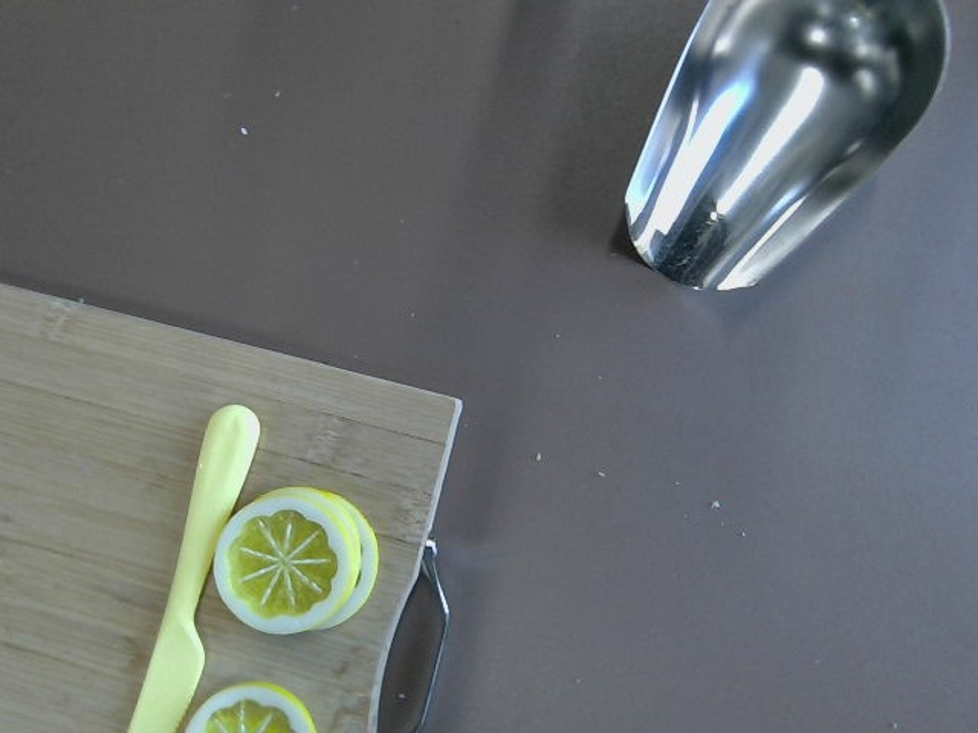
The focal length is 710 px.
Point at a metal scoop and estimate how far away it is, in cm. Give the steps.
Pixel: (792, 95)
Edges: (671, 82), (875, 170)
Size in the image = sqrt((875 - 671)^2 + (170 - 82)^2) = 222 px
Actual size ≈ 9.2 cm
Distance = focal length * actual size / size in the image = 710 * 9.2 / 222 = 29.4 cm
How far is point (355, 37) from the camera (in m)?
0.335
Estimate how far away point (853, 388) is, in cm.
31.4
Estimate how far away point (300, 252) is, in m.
0.330
